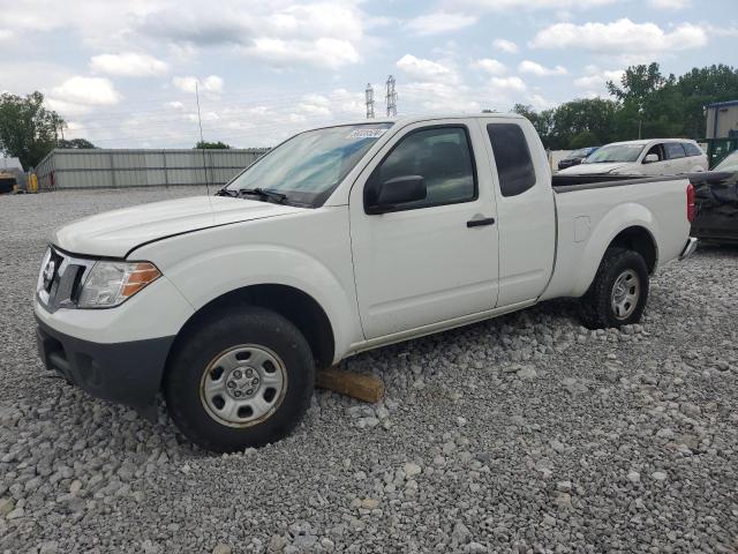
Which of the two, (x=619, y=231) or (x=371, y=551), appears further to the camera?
(x=619, y=231)

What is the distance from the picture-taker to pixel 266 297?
3566 mm

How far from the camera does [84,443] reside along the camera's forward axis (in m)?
3.51

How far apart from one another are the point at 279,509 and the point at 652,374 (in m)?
2.79

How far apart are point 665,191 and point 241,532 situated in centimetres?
459

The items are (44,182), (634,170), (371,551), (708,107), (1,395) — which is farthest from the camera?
(44,182)

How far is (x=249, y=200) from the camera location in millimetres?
4008

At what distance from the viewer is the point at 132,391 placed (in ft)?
9.98

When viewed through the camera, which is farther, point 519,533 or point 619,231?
point 619,231

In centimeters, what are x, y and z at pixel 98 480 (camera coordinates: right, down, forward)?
(-136, 102, 316)

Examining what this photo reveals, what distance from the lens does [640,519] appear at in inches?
108

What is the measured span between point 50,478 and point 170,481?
62 cm

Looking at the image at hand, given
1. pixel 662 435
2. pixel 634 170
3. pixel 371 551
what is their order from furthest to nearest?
1. pixel 634 170
2. pixel 662 435
3. pixel 371 551

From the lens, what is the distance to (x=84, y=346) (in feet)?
9.89

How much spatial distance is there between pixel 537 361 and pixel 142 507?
114 inches

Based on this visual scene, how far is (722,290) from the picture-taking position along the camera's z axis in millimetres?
6605

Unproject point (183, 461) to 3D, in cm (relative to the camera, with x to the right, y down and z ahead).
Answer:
(-98, 97, 332)

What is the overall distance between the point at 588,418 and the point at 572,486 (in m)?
0.80

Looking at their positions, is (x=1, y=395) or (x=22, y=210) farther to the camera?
(x=22, y=210)

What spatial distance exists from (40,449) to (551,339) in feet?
12.0

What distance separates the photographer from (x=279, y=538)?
106 inches

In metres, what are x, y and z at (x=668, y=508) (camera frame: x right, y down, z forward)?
(1.34, 1.04, 2.82)

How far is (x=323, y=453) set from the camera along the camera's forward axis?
11.2ft
